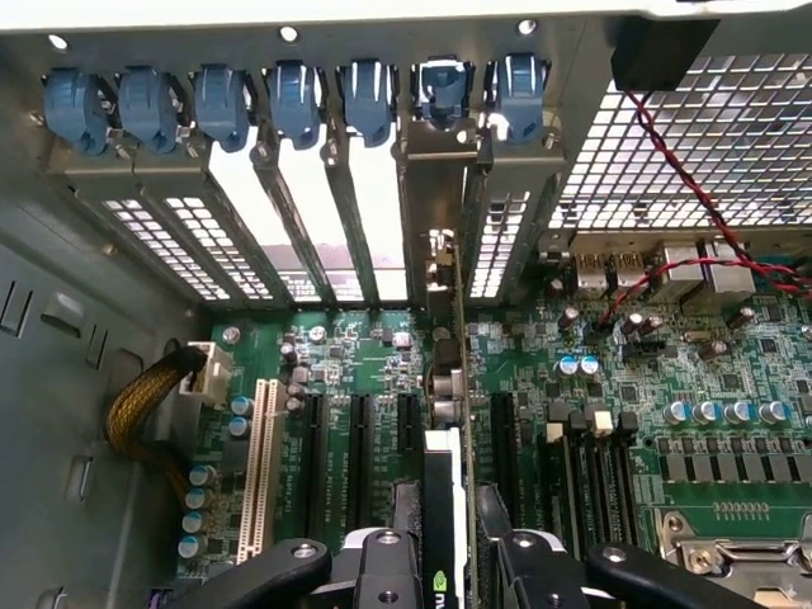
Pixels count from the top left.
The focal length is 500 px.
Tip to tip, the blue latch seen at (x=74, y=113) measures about 2 cm.
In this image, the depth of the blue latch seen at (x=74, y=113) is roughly 13 cm.
